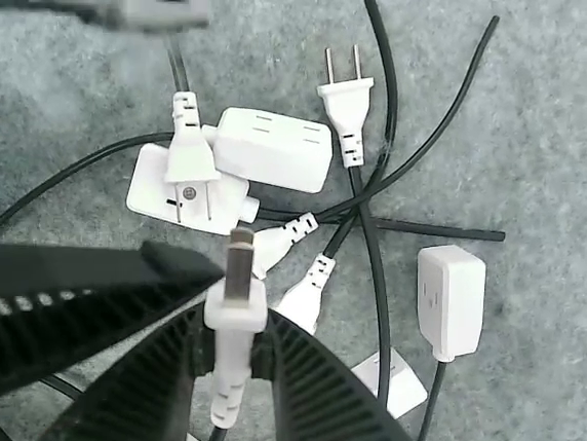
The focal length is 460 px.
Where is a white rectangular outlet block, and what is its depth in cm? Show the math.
Location: (275, 153)
Edge pixels: (208, 134), (329, 161)
Apparent size = sqrt((329 - 208)**2 + (161 - 134)**2) = 124 px
Physical size ~ 5.2 cm
Depth = focal length * physical size / apparent size = 460 * 5.2 / 124 = 19.3 cm
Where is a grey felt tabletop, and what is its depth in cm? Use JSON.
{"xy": [44, 93], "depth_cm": 20.7}
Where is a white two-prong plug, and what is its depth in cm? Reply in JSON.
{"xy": [236, 300], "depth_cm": 12.4}
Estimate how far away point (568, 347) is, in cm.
25.3
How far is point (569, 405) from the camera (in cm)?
26.1
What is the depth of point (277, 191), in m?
0.223
